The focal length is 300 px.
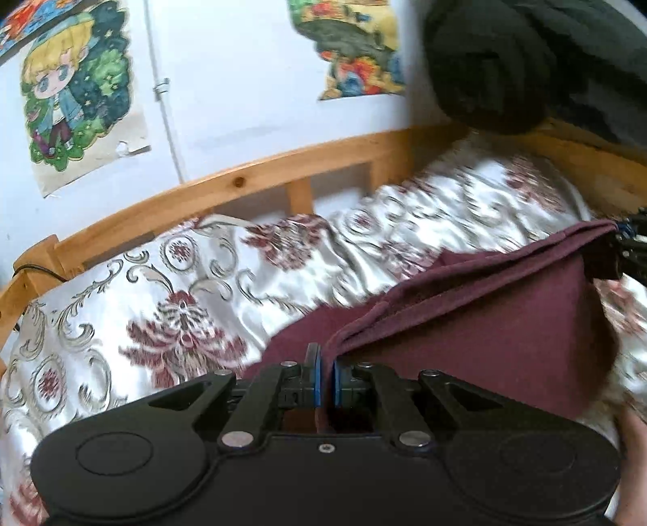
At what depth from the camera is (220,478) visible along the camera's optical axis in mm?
47

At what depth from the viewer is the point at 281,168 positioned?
53.2 cm

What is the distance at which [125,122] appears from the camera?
16.31 inches

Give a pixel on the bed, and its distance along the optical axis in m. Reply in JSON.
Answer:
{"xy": [121, 291], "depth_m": 0.343}

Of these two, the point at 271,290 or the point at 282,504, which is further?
the point at 271,290

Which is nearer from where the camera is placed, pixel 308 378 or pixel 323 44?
pixel 308 378

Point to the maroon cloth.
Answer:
(485, 324)

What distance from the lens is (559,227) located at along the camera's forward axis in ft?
1.454

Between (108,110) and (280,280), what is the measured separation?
46.7 centimetres

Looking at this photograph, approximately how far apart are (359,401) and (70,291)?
444 millimetres

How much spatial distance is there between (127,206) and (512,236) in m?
0.720

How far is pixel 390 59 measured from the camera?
1.875 ft

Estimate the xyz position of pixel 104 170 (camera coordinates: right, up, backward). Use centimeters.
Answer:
(-42.0, 20.9, -43.4)

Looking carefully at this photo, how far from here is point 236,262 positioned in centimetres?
48.3

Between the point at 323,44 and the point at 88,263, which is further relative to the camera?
the point at 323,44

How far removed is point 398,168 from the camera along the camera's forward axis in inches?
25.00

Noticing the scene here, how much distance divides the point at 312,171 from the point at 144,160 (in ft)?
1.085

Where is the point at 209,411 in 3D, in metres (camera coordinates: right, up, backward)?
(-0.032, -0.036, -0.073)

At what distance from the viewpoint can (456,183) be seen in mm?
549
